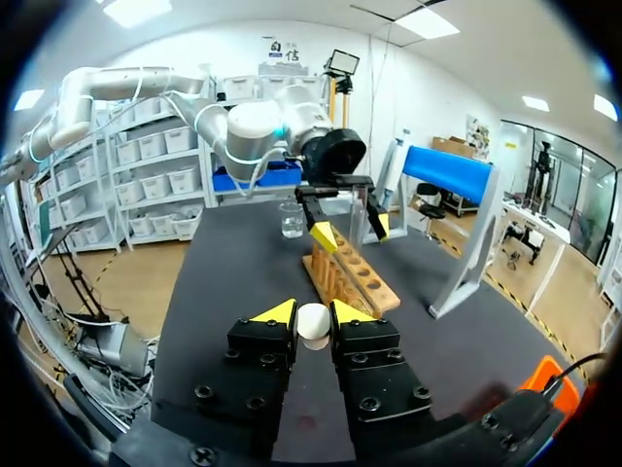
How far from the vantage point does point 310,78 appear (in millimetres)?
1560

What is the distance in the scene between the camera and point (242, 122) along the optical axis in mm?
321

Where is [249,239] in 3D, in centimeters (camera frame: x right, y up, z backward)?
(-18.5, -3.5, -55.3)

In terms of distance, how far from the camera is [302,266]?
455mm

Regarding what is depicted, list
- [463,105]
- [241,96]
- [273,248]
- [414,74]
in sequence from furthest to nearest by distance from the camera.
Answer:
[463,105], [414,74], [241,96], [273,248]

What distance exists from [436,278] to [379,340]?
421 millimetres

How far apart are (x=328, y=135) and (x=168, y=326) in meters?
0.410

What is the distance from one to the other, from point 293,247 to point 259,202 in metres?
0.377

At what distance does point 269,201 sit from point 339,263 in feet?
1.852

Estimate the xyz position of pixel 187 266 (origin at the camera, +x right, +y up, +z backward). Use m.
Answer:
(-0.311, -0.094, -0.422)

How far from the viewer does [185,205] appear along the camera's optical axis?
192.0cm

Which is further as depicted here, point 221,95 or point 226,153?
point 221,95

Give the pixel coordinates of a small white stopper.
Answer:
(313, 324)

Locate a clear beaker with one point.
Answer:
[290, 222]

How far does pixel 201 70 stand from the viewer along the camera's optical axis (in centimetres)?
43.1

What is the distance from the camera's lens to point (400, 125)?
2613 mm

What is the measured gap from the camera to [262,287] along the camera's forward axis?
38.5 centimetres

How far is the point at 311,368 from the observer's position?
0.236 m

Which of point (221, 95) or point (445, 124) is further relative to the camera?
point (445, 124)
